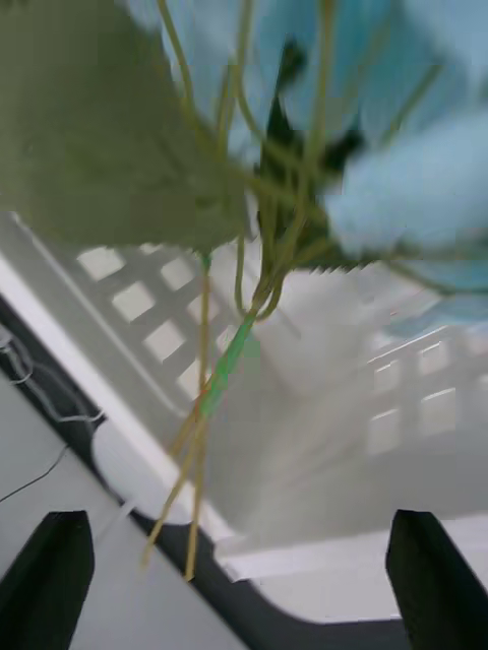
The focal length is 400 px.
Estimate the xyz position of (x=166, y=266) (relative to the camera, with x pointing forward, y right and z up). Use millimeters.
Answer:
(229, -43, 34)

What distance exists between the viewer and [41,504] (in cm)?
148.1

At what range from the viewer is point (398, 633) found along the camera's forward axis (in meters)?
1.506

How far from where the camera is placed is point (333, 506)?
0.541 feet

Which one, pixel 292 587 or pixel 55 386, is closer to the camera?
pixel 292 587

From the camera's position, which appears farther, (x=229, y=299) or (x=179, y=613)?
(x=179, y=613)

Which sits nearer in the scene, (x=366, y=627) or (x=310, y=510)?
(x=310, y=510)

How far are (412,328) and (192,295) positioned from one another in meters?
0.125

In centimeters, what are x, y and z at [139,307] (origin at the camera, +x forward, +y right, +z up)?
(20.4, -5.2, 0.9)

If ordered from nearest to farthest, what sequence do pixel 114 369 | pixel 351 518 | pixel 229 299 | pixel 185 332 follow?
pixel 351 518, pixel 114 369, pixel 185 332, pixel 229 299

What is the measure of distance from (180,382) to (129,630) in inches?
71.18

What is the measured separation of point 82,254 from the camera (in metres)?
0.193

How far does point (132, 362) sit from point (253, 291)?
0.089 m

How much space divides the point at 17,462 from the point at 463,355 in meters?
1.679

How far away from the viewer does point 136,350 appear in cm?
19.1

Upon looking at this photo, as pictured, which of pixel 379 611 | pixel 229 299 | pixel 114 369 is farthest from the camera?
pixel 379 611

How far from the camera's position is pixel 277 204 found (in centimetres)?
21.0

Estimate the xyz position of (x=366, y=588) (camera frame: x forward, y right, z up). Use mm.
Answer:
(339, 107, -227)

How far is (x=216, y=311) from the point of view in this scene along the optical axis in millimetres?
243

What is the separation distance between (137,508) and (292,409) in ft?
5.215

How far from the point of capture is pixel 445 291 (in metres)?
0.203

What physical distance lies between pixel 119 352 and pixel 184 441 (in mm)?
52

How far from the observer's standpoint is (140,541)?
1685mm
